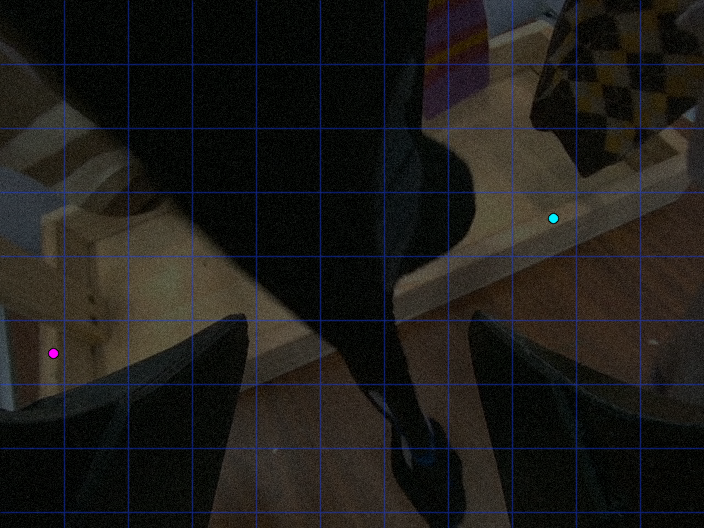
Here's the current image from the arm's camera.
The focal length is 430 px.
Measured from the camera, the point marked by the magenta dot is thirty-five centimetres away.
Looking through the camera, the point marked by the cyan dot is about thirty-four centimetres away.
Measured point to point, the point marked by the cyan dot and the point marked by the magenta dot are forty-two centimetres apart.
